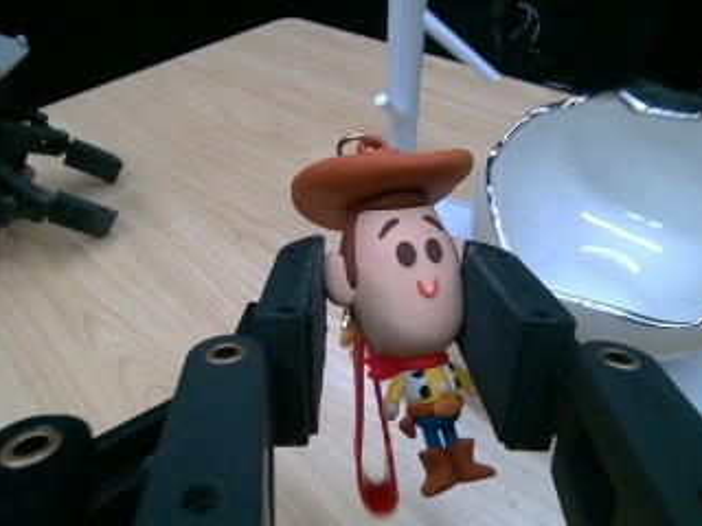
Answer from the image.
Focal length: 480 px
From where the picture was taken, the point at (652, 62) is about 69.2 inches away.
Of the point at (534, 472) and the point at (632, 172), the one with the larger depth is the point at (632, 172).
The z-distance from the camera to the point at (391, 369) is 3.7 inches.
